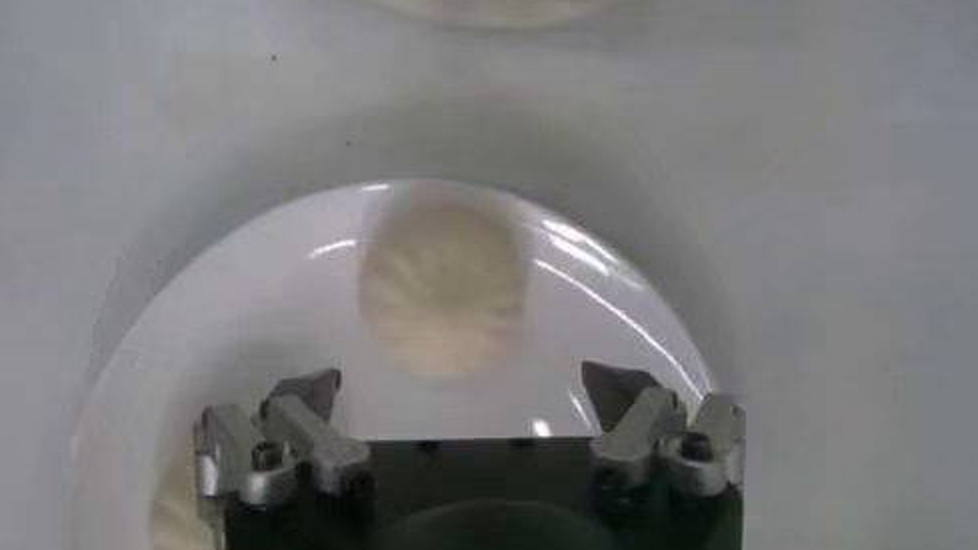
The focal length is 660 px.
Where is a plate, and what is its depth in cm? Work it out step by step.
Position in the image: (253, 321)
Opposite edges: (73, 451), (625, 260)
Size in pixels = sqrt((625 - 73)^2 + (451 - 260)^2) = 584 px
Physical size ≈ 27.2 cm
Depth = focal length * physical size / size in pixels = 660 * 27.2 / 584 = 30.7 cm
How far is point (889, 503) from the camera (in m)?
0.345
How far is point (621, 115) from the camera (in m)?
0.357
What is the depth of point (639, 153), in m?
0.356
